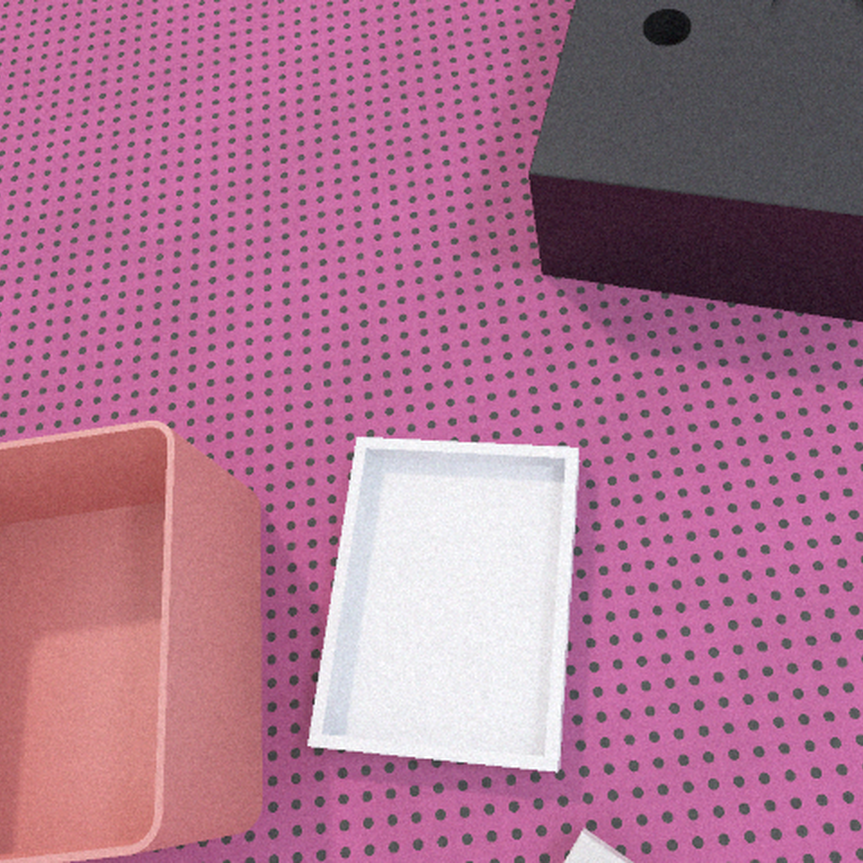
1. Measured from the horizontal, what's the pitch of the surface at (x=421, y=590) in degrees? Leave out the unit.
0
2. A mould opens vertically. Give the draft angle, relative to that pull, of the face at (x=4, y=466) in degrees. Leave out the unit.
0
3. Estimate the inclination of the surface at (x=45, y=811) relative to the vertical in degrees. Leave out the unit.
90
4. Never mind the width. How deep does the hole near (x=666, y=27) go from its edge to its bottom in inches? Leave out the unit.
0.4
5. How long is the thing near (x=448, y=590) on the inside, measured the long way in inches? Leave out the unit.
4.3
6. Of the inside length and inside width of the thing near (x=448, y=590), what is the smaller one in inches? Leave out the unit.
3.1
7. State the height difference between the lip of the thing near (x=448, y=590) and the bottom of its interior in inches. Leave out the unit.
0.5
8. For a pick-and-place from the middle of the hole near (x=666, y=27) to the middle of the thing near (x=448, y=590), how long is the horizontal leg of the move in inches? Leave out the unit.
8.8
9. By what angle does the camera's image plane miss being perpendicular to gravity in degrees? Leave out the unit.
24
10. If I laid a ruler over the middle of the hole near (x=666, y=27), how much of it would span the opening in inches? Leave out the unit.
0.7
